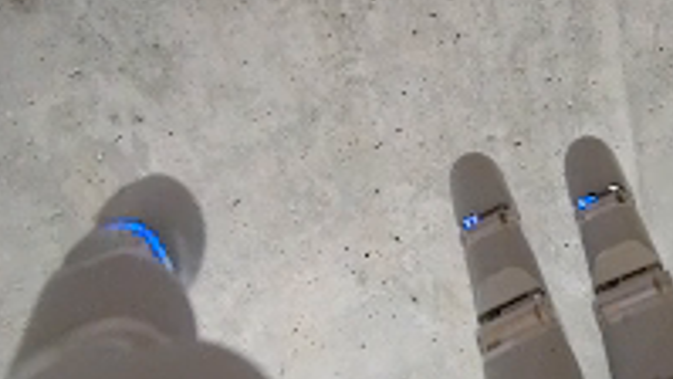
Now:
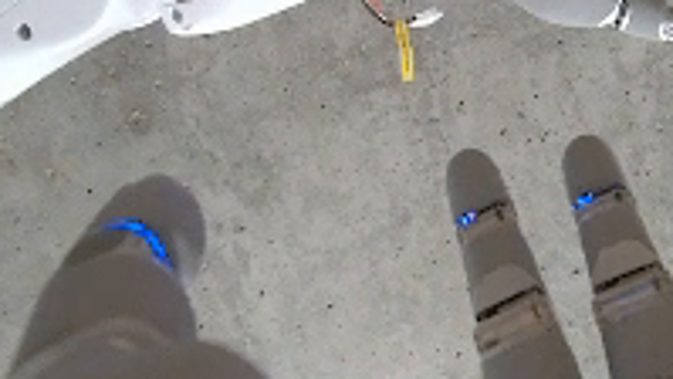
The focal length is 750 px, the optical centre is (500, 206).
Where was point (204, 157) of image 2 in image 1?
[96, 40]
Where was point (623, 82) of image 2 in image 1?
out of view
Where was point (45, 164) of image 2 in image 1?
out of view
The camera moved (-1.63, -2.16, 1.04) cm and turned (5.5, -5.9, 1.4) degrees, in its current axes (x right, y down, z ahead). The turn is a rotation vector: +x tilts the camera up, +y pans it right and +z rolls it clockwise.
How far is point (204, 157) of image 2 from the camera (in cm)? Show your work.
Same point in image 1: (96, 40)
Lens distortion: small, but non-square pixels can throw off triangulation
Estimated depth ~ 85.8 cm
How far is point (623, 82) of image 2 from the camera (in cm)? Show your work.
Same point in image 1: out of view, so can't triangulate
Estimated depth ~ 95.2 cm
